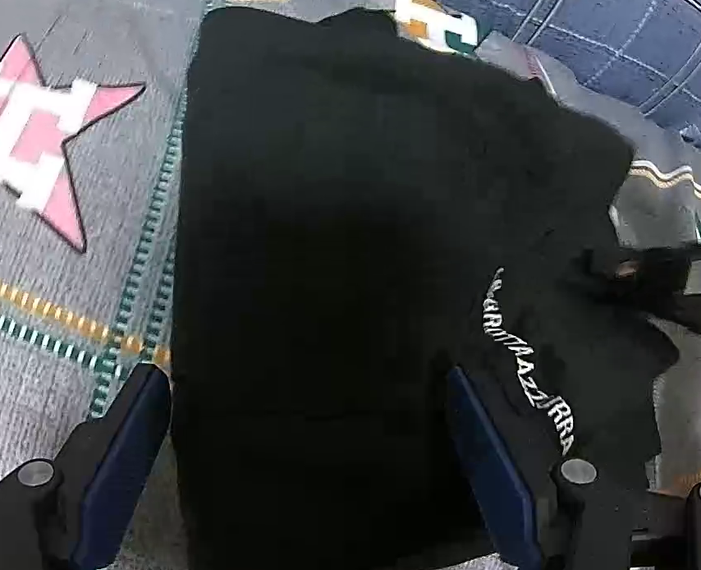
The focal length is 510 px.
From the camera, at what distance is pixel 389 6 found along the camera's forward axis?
0.289 m

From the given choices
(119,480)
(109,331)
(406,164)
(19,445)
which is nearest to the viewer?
(119,480)

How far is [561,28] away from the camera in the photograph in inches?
12.54

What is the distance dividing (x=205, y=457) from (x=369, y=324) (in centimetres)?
5.8

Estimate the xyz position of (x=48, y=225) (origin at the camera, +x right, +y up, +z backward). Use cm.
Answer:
(-10.0, 1.8, -14.6)

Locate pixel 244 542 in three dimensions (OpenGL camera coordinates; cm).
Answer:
(-2.6, -6.7, -11.7)

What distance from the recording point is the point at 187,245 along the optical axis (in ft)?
0.465

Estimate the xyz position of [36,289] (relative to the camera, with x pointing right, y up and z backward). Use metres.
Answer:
(-0.098, -0.003, -0.137)

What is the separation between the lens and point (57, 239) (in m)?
0.146

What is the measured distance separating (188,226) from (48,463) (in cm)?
8.7

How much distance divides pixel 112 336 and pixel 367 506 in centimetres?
9.0

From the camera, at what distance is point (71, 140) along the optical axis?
161 millimetres

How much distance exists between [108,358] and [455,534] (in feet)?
0.378

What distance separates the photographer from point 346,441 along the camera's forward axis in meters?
0.130

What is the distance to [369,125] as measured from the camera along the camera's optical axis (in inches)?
6.83

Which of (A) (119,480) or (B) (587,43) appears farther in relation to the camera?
(B) (587,43)

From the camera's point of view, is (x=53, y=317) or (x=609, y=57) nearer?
(x=53, y=317)

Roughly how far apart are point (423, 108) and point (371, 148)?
0.034 metres

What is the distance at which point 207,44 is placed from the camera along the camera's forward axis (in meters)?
0.174

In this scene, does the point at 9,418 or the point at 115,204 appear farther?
the point at 115,204

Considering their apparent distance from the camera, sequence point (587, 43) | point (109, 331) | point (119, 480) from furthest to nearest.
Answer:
1. point (587, 43)
2. point (109, 331)
3. point (119, 480)

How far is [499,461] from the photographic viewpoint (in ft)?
0.286

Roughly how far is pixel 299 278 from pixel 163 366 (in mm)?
49
